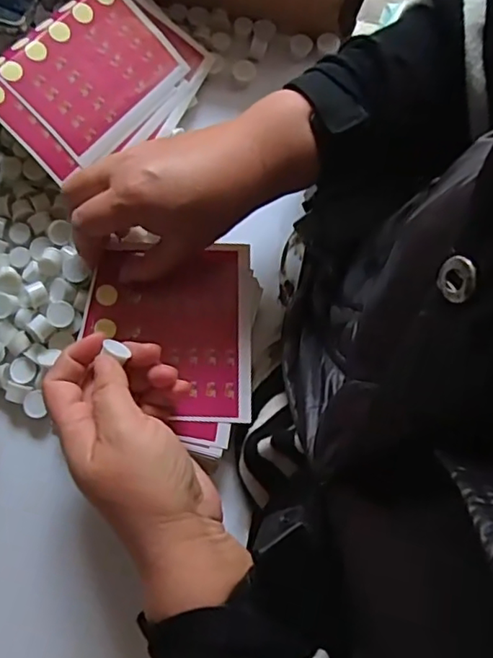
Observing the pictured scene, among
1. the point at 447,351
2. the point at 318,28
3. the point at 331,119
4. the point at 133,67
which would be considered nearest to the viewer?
the point at 447,351

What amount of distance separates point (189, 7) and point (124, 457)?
34.6 cm

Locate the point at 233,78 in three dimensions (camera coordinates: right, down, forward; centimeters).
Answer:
(-1.1, -18.8, 42.4)

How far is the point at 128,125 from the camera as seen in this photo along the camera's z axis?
1.238 ft

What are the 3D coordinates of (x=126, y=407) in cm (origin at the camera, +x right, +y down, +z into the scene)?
(-6.0, 3.9, 28.0)

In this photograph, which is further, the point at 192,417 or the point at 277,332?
the point at 277,332

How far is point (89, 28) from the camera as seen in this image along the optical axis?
37.0 centimetres

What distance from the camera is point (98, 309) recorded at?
35.7 cm

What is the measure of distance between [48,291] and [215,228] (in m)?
0.121

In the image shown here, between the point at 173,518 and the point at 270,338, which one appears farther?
the point at 270,338

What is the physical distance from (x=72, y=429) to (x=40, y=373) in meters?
0.092

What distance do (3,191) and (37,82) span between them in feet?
0.255

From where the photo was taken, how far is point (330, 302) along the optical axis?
0.387 m

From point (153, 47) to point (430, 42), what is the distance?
0.617ft

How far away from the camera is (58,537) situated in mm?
353

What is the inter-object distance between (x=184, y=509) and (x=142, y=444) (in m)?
0.036

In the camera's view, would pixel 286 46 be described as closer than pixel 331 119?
No

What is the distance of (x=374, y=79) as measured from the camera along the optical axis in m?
0.310

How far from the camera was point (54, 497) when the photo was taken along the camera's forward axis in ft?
1.165

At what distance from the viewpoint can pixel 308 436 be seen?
31.0 cm

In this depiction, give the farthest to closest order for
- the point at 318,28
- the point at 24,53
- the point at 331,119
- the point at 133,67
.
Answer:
1. the point at 318,28
2. the point at 133,67
3. the point at 24,53
4. the point at 331,119

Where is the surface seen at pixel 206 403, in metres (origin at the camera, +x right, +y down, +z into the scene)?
(-0.026, 0.046, 0.355)

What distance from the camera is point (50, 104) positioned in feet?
1.158
